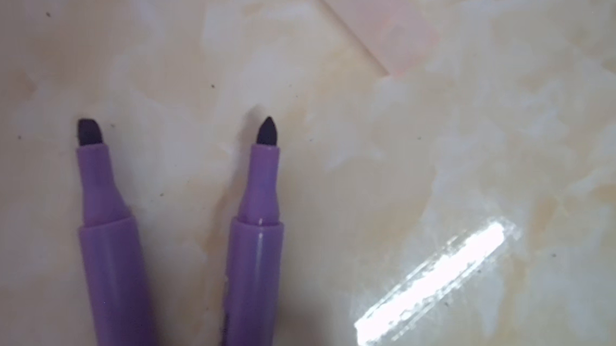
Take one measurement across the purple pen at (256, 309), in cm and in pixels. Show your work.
Actual span: about 1.4 cm
Edge pixels: (224, 306), (277, 312)
Span in the image = sqrt((277 - 224)^2 + (312 - 306)^2) = 53 px
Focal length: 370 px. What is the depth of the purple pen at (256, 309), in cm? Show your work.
Distance = focal length * actual span / span in the image = 370 * 1.4 / 53 = 9.8 cm
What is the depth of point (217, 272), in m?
0.108
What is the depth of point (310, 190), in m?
0.107
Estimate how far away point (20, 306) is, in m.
0.107
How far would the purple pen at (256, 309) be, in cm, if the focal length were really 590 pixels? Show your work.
Distance = focal length * actual span / span in the image = 590 * 1.4 / 53 = 15.6 cm
